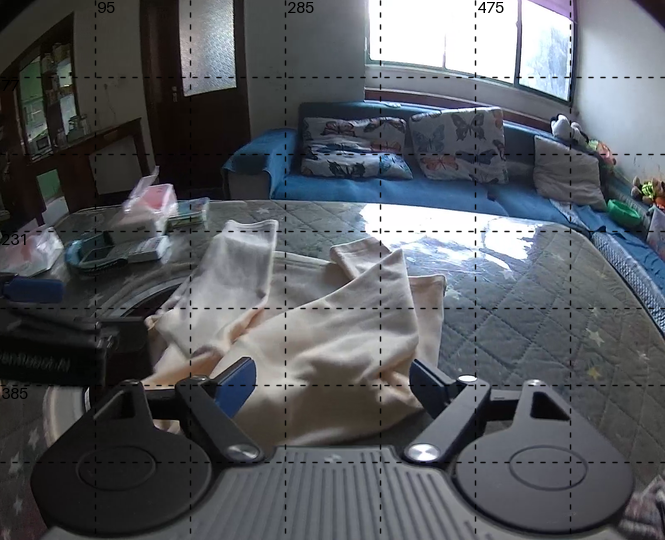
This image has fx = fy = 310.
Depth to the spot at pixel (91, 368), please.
Approximately 9.4 centimetres.

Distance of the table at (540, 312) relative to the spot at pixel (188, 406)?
Approximately 35.2 centimetres.

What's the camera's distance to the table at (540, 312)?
Approximately 29.2 centimetres.

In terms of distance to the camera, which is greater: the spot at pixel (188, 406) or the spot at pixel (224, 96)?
The spot at pixel (224, 96).

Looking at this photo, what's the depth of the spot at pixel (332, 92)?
Approximately 171.7 centimetres.

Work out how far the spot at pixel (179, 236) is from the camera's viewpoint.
Approximately 42.4 centimetres.

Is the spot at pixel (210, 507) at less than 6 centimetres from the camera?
Yes.

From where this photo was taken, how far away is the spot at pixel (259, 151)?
Approximately 129.1 centimetres.

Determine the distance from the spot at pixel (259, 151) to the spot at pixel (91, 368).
Approximately 138.9 centimetres.

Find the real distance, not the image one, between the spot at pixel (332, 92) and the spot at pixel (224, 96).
Approximately 88.5 centimetres.

